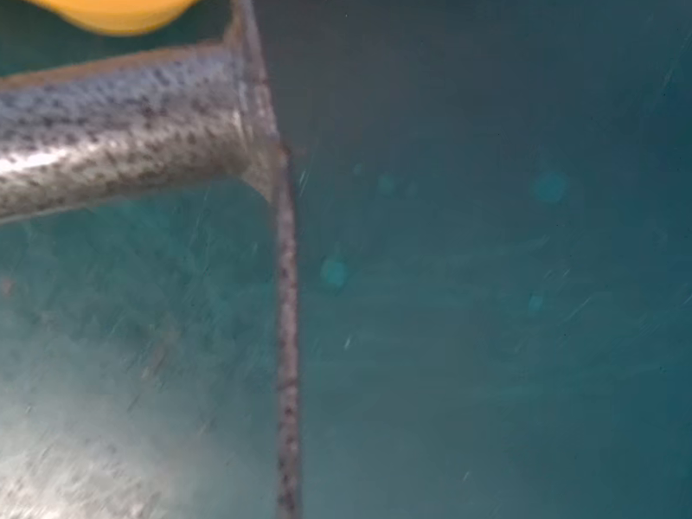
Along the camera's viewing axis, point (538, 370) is 12.3 inches out.
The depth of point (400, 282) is 11.2 inches.
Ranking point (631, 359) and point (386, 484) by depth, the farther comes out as point (631, 359).
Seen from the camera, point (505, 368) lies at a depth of 12.0 inches.
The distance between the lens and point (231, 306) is 10.2 inches.
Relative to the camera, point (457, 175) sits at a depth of 11.6 inches.
